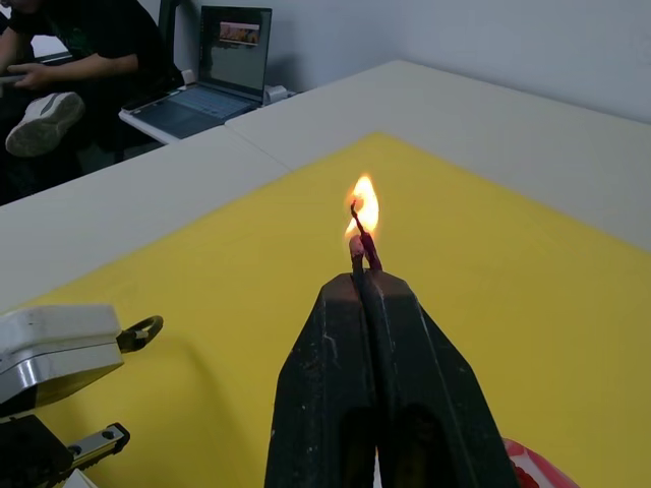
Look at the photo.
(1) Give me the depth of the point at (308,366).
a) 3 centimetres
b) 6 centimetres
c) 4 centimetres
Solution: b) 6 centimetres
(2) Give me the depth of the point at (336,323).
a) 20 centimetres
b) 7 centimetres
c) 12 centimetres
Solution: b) 7 centimetres
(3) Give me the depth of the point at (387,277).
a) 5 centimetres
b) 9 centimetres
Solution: b) 9 centimetres
